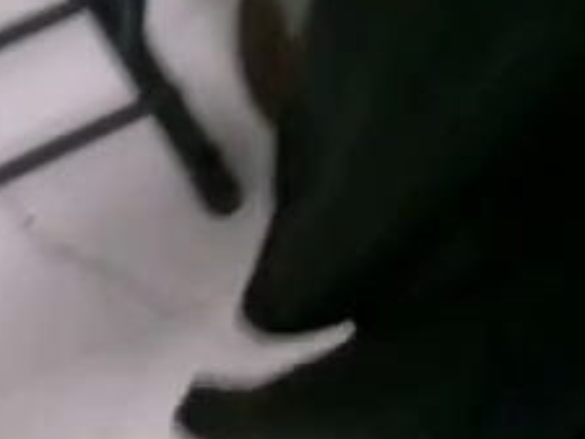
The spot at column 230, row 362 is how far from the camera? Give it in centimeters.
I'd say 77.2 cm.
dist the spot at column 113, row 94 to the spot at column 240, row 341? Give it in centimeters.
It comes to 28.4 cm.
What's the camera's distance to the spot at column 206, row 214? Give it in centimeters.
About 82.7 cm from the camera.
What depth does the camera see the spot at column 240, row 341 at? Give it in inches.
About 30.8 in from the camera.
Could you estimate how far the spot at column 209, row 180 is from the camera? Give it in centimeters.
About 81.7 cm.
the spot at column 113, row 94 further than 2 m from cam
no
